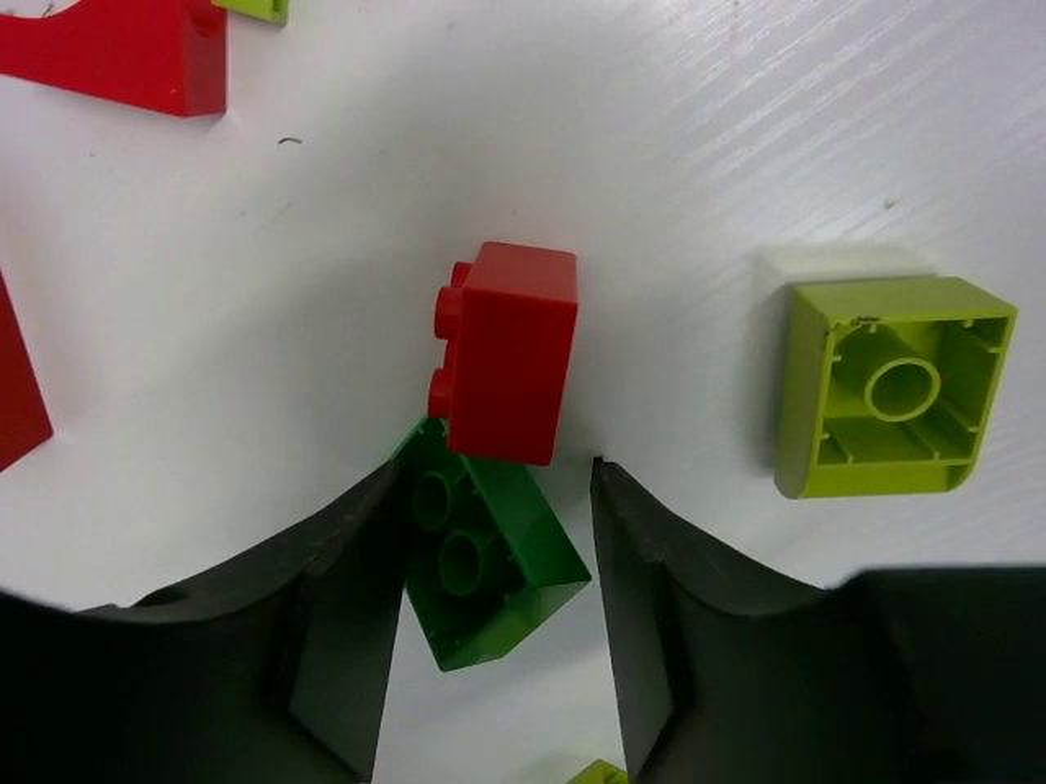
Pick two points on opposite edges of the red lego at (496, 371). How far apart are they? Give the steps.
Real size ≈ 4.1 cm
Endpoints: (484, 456), (516, 246)
Size in pixels = sqrt((516 - 484)^2 + (456 - 246)^2) = 212 px
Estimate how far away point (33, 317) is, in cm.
14.1
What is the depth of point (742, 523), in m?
0.157
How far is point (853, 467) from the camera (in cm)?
12.4
